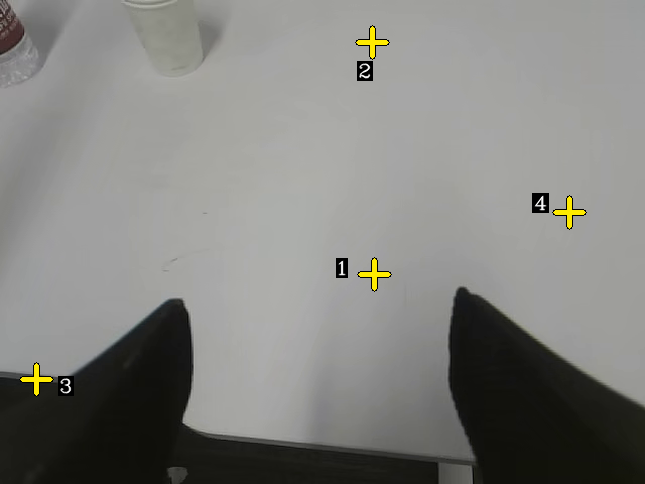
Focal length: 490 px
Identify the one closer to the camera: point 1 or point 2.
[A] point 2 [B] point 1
B
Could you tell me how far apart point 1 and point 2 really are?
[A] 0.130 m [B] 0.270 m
B
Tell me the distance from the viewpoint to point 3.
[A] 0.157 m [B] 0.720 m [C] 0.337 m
C
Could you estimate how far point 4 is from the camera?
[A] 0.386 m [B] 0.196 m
A
